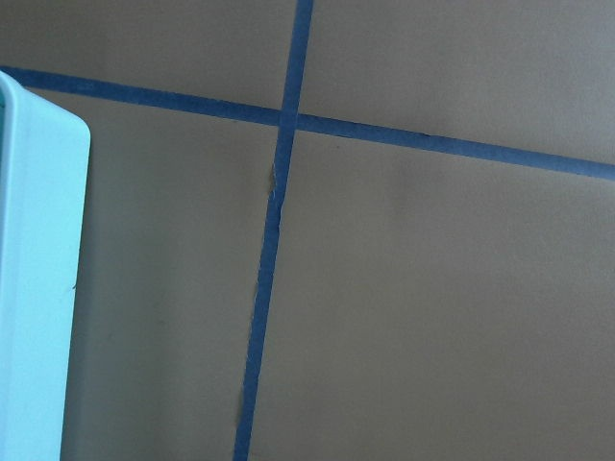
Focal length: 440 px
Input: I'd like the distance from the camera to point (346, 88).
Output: Approx. 27.9 centimetres.
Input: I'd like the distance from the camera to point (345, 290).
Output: Approx. 29.6 centimetres.
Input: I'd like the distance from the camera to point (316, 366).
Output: Approx. 30.1 centimetres.
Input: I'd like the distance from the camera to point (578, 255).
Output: Approx. 31.1 centimetres.
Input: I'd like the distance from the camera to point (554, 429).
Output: Approx. 32.7 centimetres.
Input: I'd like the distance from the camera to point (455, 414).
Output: Approx. 31.6 centimetres.
